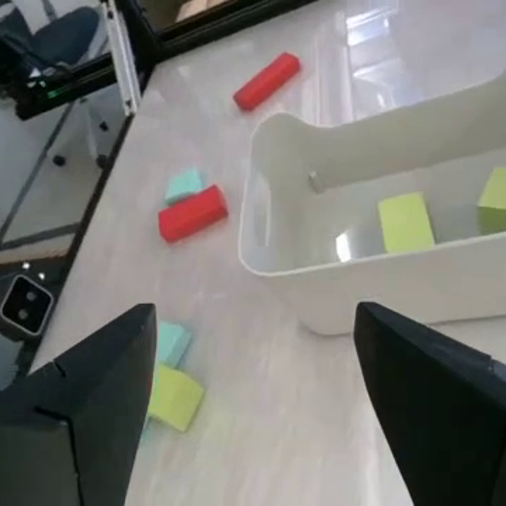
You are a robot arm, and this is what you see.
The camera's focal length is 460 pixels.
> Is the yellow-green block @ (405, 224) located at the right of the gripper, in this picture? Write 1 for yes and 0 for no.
1
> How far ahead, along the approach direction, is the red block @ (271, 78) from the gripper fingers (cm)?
40.8 centimetres.
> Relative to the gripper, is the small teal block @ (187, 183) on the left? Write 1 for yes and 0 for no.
1
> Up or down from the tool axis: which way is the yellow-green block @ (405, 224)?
In gripper coordinates, the vertical direction toward the yellow-green block @ (405, 224) is down.
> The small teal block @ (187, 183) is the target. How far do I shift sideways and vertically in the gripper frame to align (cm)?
The sideways and vertical offset from the gripper's axis to the small teal block @ (187, 183) is 4.4 centimetres to the left and 3.7 centimetres down.
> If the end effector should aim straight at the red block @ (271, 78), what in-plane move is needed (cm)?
Shift 3.9 centimetres to the right and 5.5 centimetres up.
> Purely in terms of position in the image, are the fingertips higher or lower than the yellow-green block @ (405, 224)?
The fingertips are lower in the image.
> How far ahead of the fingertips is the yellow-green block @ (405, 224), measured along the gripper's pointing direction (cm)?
16.7 centimetres forward.
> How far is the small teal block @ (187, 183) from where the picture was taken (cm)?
Maybe 42.5 centimetres.
